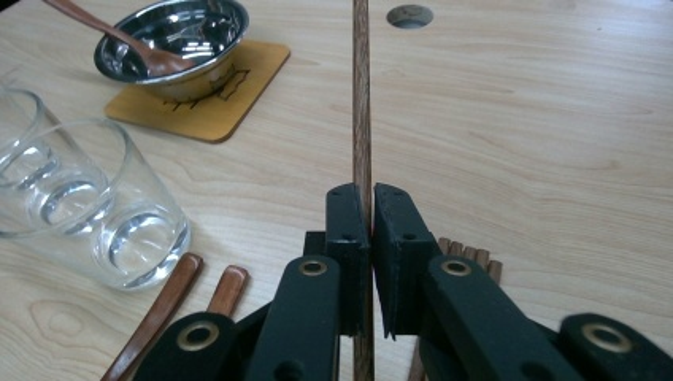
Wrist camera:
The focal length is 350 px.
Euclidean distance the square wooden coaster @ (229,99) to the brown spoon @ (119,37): 11.0 centimetres
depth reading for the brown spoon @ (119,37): 30.5 centimetres
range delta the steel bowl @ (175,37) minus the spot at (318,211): 10.4 centimetres
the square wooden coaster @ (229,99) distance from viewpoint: 31.2 centimetres
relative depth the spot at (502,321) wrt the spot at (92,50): -34.2 centimetres
